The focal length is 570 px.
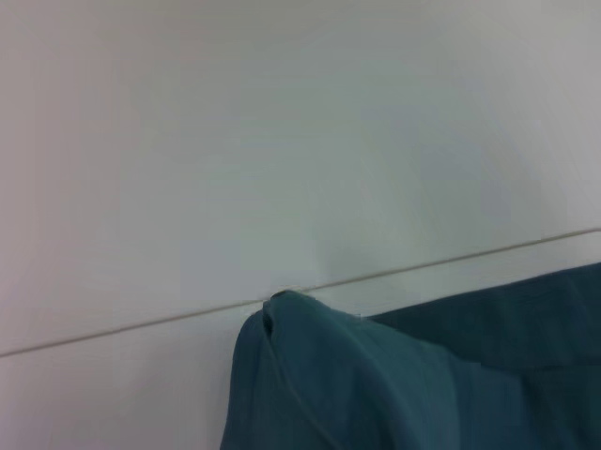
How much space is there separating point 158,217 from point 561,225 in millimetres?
297

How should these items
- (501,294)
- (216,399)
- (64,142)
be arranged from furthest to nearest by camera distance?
(64,142) > (501,294) > (216,399)

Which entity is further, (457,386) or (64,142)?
(64,142)

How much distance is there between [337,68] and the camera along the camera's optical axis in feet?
1.752

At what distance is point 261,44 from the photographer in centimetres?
55.1

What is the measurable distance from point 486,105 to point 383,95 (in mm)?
92

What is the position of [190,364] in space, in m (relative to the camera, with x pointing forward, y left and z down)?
(0.347, 0.063, 0.082)

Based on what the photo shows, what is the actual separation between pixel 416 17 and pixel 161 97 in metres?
0.279

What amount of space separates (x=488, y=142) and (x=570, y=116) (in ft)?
0.286

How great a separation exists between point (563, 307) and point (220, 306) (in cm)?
22.8

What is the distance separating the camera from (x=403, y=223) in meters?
0.424

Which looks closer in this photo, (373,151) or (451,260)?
(451,260)

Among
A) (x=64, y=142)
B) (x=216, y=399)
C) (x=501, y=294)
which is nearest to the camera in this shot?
(x=216, y=399)

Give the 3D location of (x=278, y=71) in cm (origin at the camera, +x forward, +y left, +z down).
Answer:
(52.8, 1.5, -14.5)

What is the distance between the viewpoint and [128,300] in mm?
372

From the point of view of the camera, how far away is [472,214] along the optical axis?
0.433 m

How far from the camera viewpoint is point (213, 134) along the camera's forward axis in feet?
1.548

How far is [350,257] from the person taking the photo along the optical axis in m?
0.403

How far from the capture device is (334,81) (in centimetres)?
52.3

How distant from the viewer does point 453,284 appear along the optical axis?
0.393m

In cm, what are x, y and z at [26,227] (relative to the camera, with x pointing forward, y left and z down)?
(40.3, 18.7, -0.1)

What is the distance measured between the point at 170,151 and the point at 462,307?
0.251 m

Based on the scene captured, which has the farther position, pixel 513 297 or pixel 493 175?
pixel 493 175
